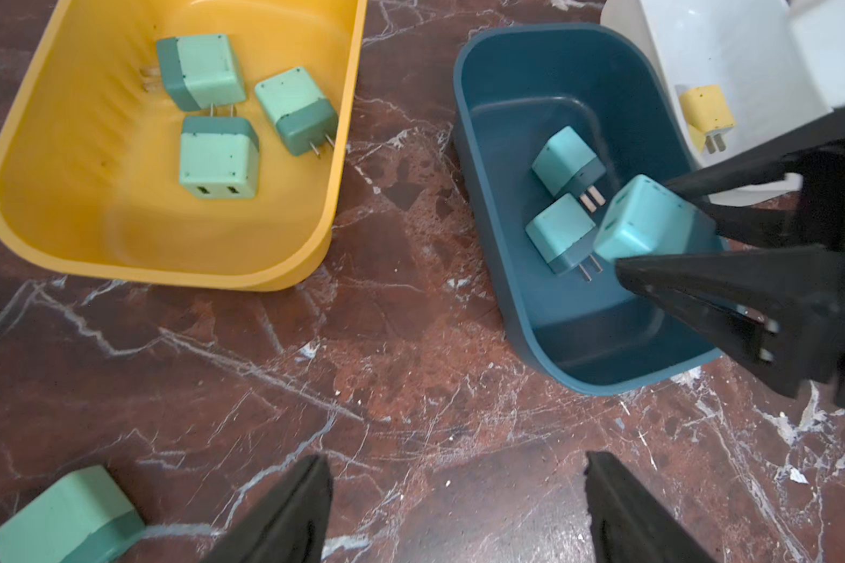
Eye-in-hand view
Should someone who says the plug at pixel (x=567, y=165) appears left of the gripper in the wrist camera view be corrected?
Yes
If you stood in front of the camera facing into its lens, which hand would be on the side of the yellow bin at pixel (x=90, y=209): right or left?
Right
